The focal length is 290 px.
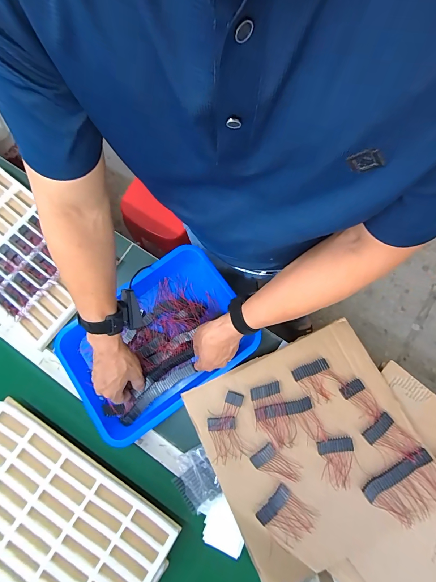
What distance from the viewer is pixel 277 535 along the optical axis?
0.490 meters

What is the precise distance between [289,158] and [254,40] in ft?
0.299

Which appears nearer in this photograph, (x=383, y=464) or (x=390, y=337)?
(x=383, y=464)

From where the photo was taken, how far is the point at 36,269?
25.92 inches

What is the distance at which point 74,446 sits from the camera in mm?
554

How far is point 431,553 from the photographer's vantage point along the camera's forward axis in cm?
47.4

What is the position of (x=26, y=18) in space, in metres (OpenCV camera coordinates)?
(-0.116, -0.165, 0.175)

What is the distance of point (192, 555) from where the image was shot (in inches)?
20.88

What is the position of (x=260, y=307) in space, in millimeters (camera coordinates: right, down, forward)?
(60, 23, 412)

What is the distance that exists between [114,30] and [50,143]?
137 mm

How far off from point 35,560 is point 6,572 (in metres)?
0.052

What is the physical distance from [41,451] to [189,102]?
636mm

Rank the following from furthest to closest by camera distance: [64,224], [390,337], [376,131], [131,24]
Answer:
[390,337] > [64,224] > [376,131] > [131,24]

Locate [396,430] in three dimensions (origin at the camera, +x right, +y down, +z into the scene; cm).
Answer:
(31.5, 24.7, 51.0)

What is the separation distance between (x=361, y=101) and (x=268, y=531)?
614 mm

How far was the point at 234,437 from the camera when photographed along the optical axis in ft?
1.716

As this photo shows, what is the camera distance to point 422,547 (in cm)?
47.5

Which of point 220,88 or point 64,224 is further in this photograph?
point 64,224

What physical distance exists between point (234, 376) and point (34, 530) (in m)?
0.438

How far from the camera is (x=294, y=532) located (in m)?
0.487

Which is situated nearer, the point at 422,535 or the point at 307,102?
the point at 307,102

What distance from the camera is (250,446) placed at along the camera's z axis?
0.523 meters

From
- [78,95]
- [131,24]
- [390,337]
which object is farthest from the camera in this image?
[390,337]
